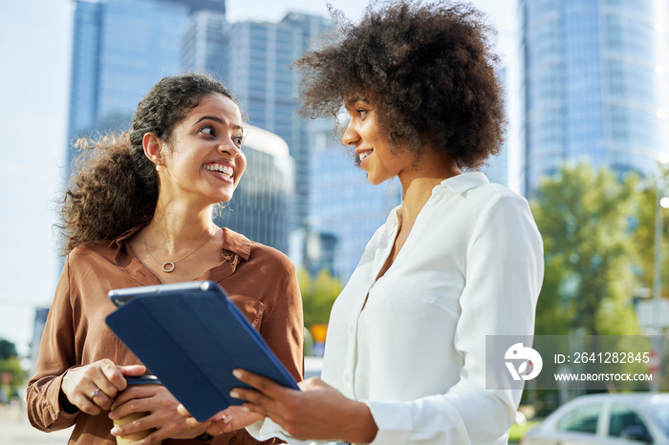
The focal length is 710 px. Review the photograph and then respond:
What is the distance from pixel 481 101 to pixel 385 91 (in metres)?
0.29

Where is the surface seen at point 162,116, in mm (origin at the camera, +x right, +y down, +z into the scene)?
(-756, -469, 3127)

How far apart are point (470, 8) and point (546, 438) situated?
22.7 ft

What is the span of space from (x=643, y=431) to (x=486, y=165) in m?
5.48

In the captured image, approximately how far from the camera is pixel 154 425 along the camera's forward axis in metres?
2.39

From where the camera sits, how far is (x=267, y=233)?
2783 inches

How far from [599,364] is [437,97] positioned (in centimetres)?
729

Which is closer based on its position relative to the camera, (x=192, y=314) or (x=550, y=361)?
(x=192, y=314)

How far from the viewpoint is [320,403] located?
155 centimetres

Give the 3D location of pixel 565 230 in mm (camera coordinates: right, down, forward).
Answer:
(13556, 477, 41688)

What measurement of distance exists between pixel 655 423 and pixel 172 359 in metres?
6.55

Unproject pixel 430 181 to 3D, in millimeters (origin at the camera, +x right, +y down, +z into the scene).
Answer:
(306, -129, 2260)

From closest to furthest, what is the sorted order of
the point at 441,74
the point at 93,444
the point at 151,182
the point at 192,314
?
the point at 192,314 → the point at 441,74 → the point at 93,444 → the point at 151,182

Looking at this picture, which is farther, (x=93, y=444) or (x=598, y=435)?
(x=598, y=435)

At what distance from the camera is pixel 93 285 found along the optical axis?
2875 millimetres

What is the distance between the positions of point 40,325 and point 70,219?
7.59 metres

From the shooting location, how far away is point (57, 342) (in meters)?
2.79

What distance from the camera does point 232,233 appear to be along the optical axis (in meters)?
3.15

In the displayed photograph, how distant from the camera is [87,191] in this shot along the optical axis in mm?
3223

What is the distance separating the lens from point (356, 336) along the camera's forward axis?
203 centimetres

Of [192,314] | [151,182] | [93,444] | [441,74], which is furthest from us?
[151,182]

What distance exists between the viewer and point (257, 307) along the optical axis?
113 inches

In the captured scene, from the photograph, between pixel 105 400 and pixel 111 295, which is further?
pixel 105 400
